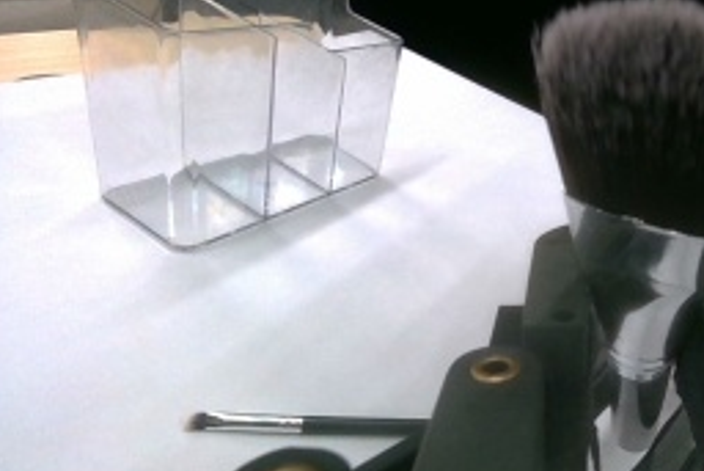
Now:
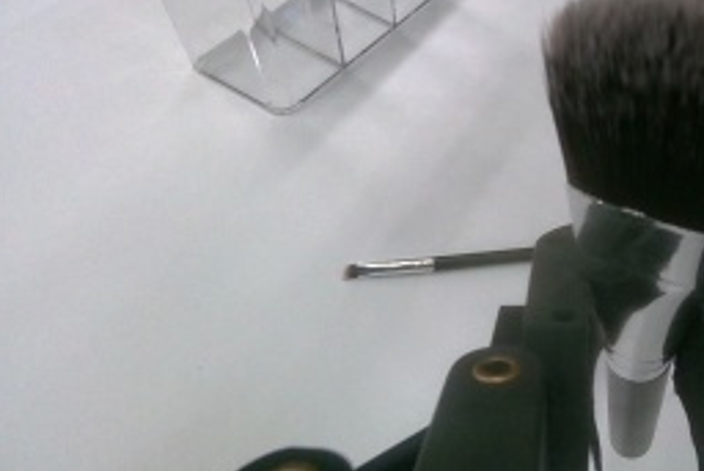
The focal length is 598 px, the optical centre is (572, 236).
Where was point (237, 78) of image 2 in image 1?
[145, 212]
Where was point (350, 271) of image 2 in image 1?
[198, 421]
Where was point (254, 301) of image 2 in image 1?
[59, 443]
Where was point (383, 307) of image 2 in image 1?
[228, 467]
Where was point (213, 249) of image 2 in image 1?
[34, 376]
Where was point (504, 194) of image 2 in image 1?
[406, 360]
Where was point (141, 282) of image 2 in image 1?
out of view
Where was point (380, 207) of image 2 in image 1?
[261, 356]
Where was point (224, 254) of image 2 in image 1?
[45, 384]
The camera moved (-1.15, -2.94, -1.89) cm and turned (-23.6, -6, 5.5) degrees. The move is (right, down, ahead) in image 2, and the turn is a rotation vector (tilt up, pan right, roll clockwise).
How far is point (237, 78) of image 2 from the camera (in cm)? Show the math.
Match in image 1: (145, 212)
Lens distortion: small
Without the rotation = (145, 212) rotated by (23.6, 6, -5.5) degrees = (188, -1)
Parallax in y = -1 - 78 = -79 px
Pixels from centre = -1 - 236 = -237 px
Depth = (focal length · move down - pixels from centre · move ahead) / parallax = (598 · (-2.94) - (-237) · (-1.89)) / (-79) = (-1758.12 - 447.93) / (-79) = -2206.05 / (-79) = 27.9 cm
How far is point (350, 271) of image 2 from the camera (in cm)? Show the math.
Match in image 1: (198, 421)
Lens distortion: small
Without the rotation = (198, 421) rotated by (23.6, 6, -5.5) degrees = (301, 195)
Parallax in y = 195 - 271 = -76 px
Pixels from centre = 195 - 236 = -41 px
Depth = (focal length · move down - pixels from centre · move ahead) / parallax = (598 · (-2.94) - (-41) · (-1.89)) / (-76) = (-1758.12 - 77.49) / (-76) = -1835.61 / (-76) = 24.2 cm
